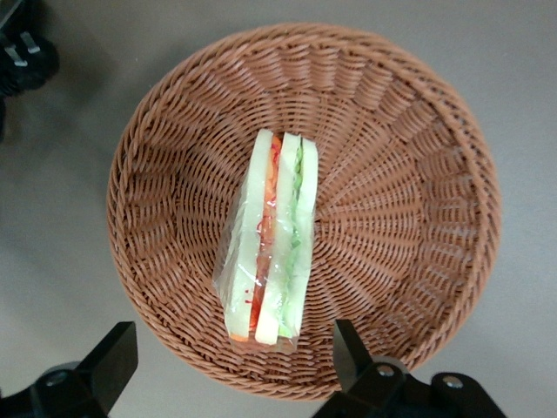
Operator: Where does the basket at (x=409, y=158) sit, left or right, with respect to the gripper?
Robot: right
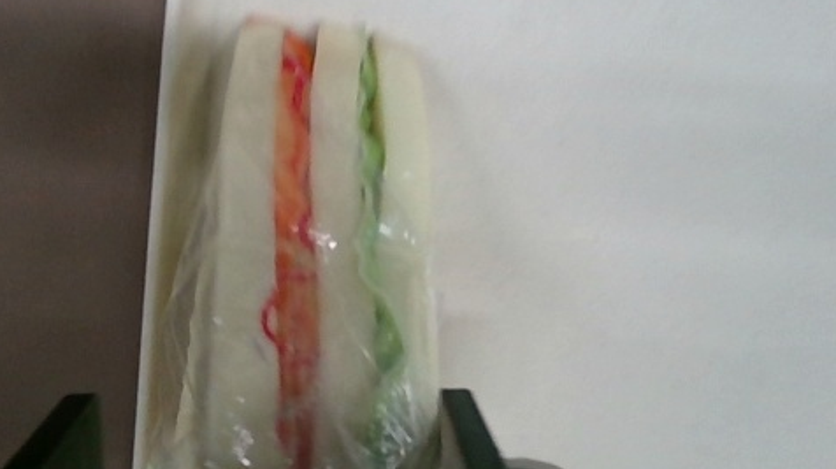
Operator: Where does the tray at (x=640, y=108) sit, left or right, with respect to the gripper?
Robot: right
